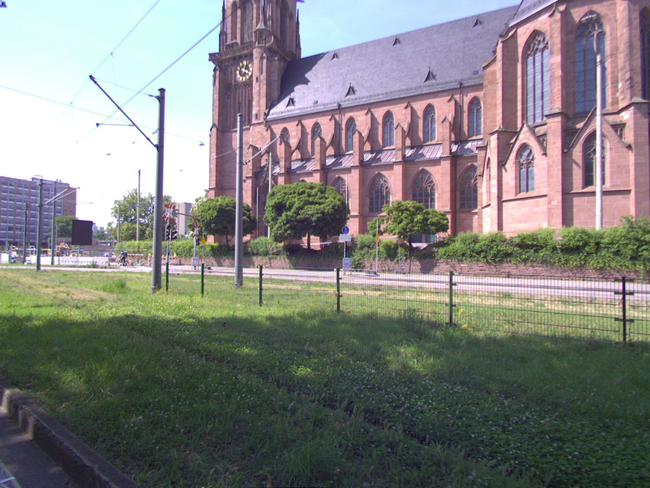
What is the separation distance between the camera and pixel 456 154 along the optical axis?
145 ft

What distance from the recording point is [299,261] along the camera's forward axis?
37893 millimetres

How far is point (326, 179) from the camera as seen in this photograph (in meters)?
50.4

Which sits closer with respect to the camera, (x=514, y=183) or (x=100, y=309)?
(x=100, y=309)

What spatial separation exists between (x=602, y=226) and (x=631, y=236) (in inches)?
72.7

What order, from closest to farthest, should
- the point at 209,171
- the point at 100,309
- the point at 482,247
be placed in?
the point at 100,309 < the point at 482,247 < the point at 209,171

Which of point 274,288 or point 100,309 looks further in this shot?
point 274,288

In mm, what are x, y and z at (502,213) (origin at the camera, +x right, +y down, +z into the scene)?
(14595, -2425, 34769)

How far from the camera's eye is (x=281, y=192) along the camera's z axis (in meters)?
37.5

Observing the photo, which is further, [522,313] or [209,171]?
[209,171]

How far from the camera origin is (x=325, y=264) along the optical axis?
119 feet

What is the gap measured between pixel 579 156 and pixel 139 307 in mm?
31624

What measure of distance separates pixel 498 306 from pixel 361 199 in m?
37.2

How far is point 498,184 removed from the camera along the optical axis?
3481 cm

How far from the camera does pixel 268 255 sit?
40.2 m

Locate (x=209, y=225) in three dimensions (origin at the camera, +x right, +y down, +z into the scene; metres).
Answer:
(-12.37, -1.88, 42.40)

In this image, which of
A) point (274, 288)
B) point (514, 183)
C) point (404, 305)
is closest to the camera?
point (404, 305)

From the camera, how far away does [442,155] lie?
4381cm

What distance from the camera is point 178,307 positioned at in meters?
10.2

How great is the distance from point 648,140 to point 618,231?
898 cm

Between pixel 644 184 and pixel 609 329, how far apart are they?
26329 mm

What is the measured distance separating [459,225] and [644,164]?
17105 mm

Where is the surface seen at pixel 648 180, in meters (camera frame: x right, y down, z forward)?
(21.55, -4.12, 28.80)
